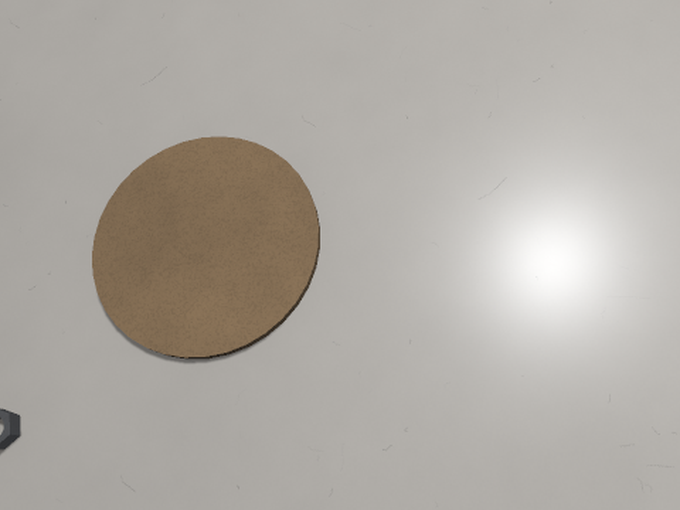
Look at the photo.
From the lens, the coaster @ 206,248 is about 0.253 m away.
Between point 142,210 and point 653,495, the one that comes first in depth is point 653,495.
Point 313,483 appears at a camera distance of 0.224 m.
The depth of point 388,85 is 0.269 m.
